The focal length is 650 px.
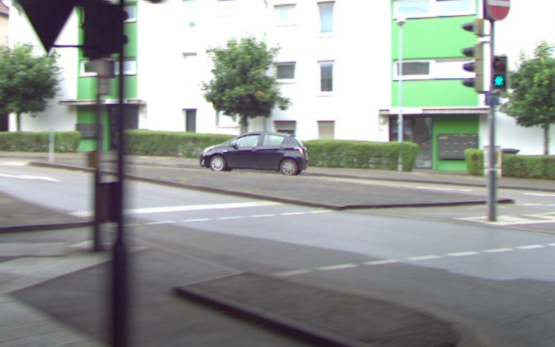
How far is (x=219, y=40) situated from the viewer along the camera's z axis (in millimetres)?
32446

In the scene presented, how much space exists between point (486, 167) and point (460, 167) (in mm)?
2740

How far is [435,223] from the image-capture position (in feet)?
36.7

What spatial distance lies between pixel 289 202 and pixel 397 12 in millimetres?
20443

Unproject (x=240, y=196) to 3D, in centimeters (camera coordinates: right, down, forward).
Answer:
(-79, 46, 1363)

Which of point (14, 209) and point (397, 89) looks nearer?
point (14, 209)

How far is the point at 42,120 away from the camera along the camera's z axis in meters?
34.5

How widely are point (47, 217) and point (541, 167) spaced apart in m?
23.0

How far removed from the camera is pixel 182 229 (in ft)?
30.3

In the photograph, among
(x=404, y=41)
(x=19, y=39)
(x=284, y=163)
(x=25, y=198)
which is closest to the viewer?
(x=25, y=198)

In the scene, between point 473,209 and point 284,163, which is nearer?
point 473,209

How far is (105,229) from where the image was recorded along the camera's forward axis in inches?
346

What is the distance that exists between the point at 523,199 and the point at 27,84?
23999 millimetres

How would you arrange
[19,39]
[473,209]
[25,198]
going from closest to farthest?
[25,198], [473,209], [19,39]

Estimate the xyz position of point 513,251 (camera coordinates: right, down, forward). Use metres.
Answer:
(2.84, 0.91, 8.81)

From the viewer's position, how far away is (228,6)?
3261cm

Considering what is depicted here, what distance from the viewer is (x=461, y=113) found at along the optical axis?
30567 millimetres

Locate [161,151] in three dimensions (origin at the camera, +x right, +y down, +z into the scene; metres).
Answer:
(-5.33, -0.95, 29.43)

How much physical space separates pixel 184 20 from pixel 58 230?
25845mm

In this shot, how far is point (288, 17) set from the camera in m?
32.1

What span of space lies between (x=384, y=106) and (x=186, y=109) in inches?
386

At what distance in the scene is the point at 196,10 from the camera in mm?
33033

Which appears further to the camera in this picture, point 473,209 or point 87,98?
point 87,98
